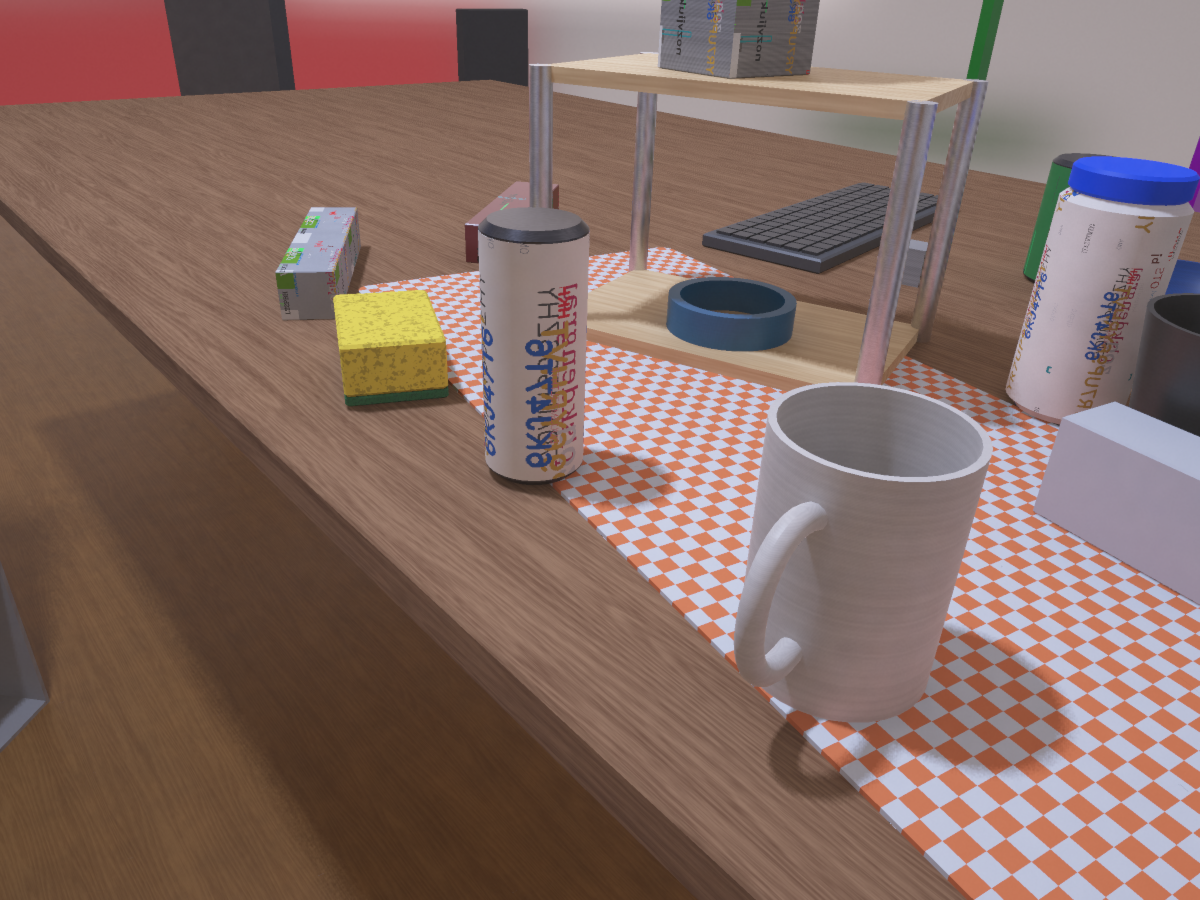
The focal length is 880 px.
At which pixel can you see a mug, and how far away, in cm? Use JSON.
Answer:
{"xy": [857, 547], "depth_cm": 28.9}

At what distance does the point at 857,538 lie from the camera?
28.7 centimetres

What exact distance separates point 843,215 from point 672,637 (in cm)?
71.5

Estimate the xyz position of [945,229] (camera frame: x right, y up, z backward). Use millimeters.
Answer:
(245, 156, -626)

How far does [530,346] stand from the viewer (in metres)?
0.42

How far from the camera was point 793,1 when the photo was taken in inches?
21.48

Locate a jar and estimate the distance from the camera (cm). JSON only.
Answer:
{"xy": [1099, 283], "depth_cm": 50.3}

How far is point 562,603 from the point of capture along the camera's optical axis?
382 mm

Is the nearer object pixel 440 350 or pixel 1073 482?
pixel 1073 482

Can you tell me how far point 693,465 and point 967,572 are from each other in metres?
0.15

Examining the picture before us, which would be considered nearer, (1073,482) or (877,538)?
(877,538)

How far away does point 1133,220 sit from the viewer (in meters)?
0.48

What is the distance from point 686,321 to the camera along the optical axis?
2.029 feet

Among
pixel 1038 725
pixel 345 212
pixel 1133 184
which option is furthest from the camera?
pixel 345 212

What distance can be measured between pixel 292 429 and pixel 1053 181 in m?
0.67

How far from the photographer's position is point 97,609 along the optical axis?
1583mm

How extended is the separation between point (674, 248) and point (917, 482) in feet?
2.10

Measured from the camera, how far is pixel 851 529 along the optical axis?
0.939ft

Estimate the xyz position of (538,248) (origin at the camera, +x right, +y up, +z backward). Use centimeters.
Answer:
(-2.8, 9.1, -40.0)
